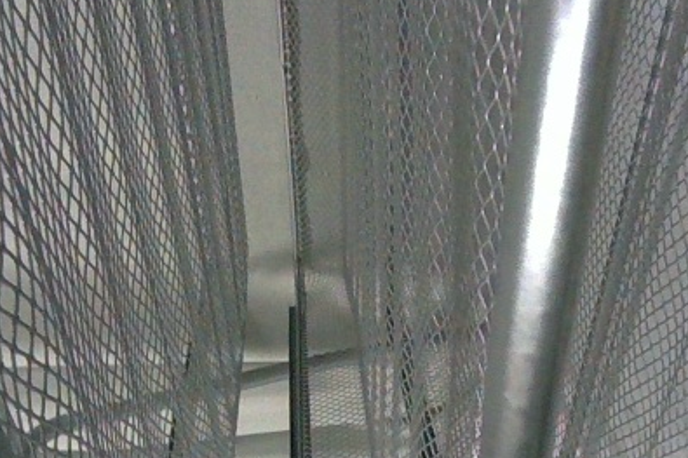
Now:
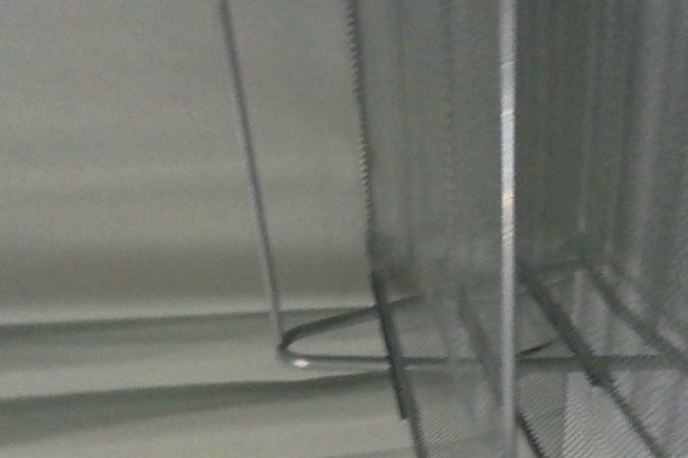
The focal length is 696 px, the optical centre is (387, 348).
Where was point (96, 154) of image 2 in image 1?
out of view
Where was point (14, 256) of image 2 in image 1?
out of view
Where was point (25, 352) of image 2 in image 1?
out of view
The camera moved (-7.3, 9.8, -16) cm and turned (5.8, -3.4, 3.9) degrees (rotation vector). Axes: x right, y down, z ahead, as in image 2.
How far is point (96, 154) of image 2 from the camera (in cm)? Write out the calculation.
Match in image 1: out of view, so can't triangulate
Depth by eye ≈ 51.3 cm
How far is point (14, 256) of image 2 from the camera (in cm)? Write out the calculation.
Match in image 1: out of view, so can't triangulate
Depth by eye ≈ 53.5 cm
